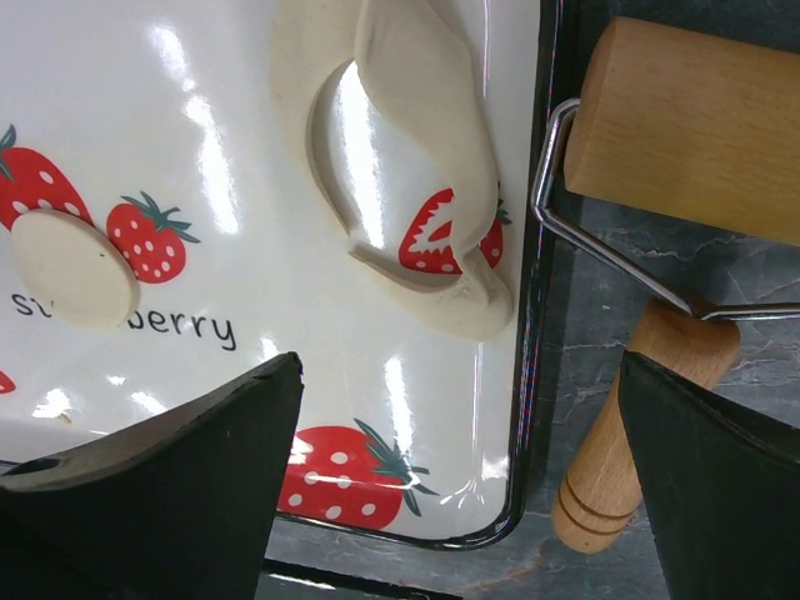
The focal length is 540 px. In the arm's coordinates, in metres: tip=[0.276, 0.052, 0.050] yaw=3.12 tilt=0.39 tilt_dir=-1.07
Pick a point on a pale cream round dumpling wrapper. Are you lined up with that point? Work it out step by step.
Pale cream round dumpling wrapper: at (74, 271)
Going straight down, the gripper lands at: (477, 311)
Gap right in the picture ≈ -0.167 m
Gap up in the picture ≈ -0.009 m (measured parallel to the ground, though from here the point appears above the landing spot)
Picture right, in the arm's axes = (cos(yaw), sin(yaw)) = (cos(3.12), sin(3.12)) = (-1.000, 0.022)
Picture up, in the arm's axes = (-sin(yaw), cos(yaw)) = (-0.022, -1.000)
Move = gap right × picture right + gap up × picture up = -0.167 × (-1.000, 0.022) + (-0.009) × (-0.022, -1.000) = (0.167, 0.005) m
Goal = tip + move = (0.276, 0.052) + (0.167, 0.005) = (0.443, 0.057) m
Distance to move = √(0.167² + 0.005²) = 0.167 m
Lined up (within 0.02 m)? 0.167 ≥ 0.02, so no
